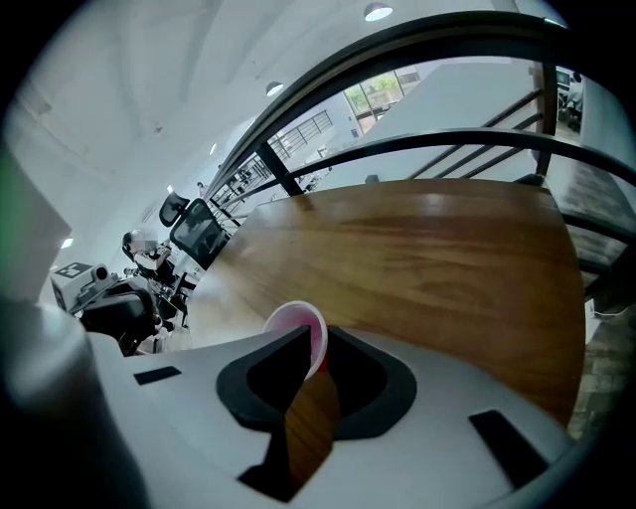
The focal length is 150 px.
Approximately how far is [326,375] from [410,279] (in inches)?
6.35

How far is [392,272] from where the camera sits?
0.638ft

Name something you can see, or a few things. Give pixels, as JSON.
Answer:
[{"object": "cup", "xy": [318, 336]}]

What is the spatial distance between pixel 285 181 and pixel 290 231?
333 mm

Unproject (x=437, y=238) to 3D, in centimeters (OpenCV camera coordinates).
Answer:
(17.7, -2.3, 18.2)

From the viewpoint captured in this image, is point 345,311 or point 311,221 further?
point 311,221

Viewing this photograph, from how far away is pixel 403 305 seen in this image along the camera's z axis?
0.16m

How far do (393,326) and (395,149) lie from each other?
0.40 metres

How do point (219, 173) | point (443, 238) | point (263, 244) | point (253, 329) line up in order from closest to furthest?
point (443, 238) < point (253, 329) < point (263, 244) < point (219, 173)

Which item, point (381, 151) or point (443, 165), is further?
point (443, 165)

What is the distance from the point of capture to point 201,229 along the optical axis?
1063 mm

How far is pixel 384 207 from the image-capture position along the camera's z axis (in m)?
0.28

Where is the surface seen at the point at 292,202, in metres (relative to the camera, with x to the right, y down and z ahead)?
(-0.082, -0.186, 0.522)

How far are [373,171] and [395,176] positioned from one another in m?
0.32

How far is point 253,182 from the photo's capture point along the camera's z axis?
4781 mm

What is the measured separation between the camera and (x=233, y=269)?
45.8 centimetres

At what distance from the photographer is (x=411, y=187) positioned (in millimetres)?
265

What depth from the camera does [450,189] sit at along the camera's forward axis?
0.688ft
